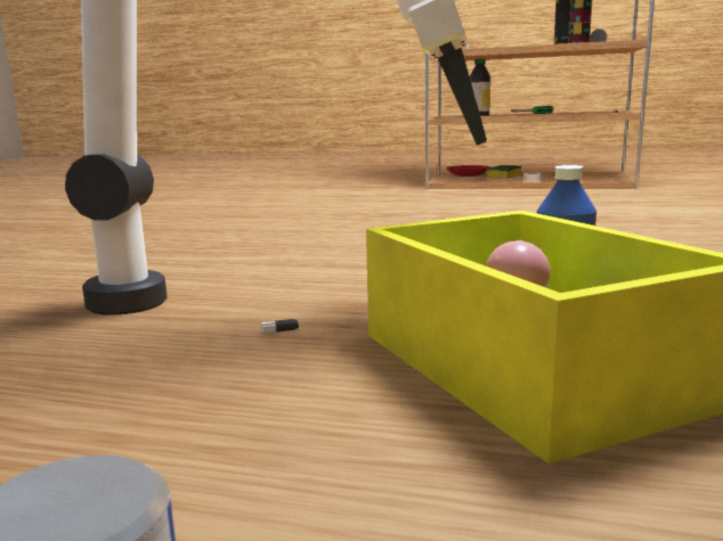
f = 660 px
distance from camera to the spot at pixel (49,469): 0.264 m
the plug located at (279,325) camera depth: 0.746 m
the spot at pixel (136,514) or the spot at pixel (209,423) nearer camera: the spot at pixel (136,514)
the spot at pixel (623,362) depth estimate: 0.475 m
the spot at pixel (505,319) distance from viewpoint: 0.493 m
